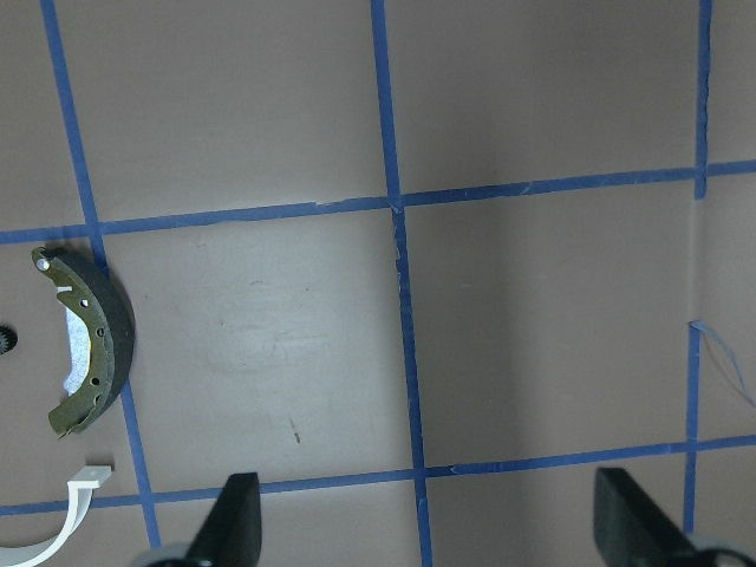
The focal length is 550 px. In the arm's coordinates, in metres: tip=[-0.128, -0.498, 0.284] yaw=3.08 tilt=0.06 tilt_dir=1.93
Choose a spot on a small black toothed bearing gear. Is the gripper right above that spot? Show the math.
Small black toothed bearing gear: pixel (8, 337)
Where the gripper would land: (390, 296)
Offset right in the picture ≈ -0.314 m
Offset up in the picture ≈ -0.026 m
Picture right, in the arm's axes = (cos(yaw), sin(yaw)) = (cos(3.08), sin(3.08)) = (-0.998, 0.062)
Picture up, in the arm's axes = (-sin(yaw), cos(yaw)) = (-0.062, -0.998)
Move = offset right * picture right + offset up * picture up = -0.314 * (-0.998, 0.062) + (-0.026) * (-0.062, -0.998) = (0.315, 0.006) m
Target = tip + move = (-0.128, -0.498) + (0.315, 0.006) = (0.187, -0.492) m
Distance to move = sqrt(0.315^2 + 0.006^2) = 0.315 m
Lined up (within 0.02 m)? 0.315 >= 0.02, so no
